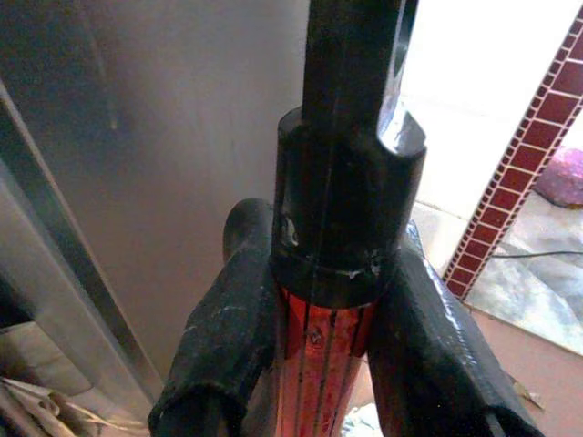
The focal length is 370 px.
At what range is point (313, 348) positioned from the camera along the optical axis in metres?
0.076

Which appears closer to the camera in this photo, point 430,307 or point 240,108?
point 430,307

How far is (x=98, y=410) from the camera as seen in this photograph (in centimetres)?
66.6

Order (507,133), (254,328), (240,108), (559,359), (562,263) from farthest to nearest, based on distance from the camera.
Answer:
(562,263) → (559,359) → (507,133) → (240,108) → (254,328)

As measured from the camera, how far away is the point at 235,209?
0.107 meters

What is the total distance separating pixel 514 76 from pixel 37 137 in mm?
647

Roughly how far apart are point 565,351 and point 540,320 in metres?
0.084

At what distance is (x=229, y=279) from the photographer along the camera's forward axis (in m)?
0.067

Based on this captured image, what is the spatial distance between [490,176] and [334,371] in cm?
73.7

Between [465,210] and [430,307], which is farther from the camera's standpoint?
[465,210]

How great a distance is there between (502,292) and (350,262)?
3.619 ft

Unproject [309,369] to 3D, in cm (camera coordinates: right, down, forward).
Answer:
(0.3, 3.3, 8.1)

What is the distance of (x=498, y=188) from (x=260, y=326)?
776 mm

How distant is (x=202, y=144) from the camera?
1.034 feet

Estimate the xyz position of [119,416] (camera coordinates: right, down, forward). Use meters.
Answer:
(-0.313, 0.354, 0.662)

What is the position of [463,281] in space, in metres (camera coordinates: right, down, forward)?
(0.416, 0.154, 0.910)

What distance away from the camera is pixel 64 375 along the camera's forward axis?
672 mm

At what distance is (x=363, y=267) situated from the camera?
0.208ft

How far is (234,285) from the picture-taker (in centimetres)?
6.5

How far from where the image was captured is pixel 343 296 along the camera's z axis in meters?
0.066

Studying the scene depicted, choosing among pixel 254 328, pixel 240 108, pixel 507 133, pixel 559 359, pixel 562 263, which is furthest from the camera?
pixel 562 263

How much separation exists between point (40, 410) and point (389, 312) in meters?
0.701

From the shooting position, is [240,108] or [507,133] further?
[507,133]
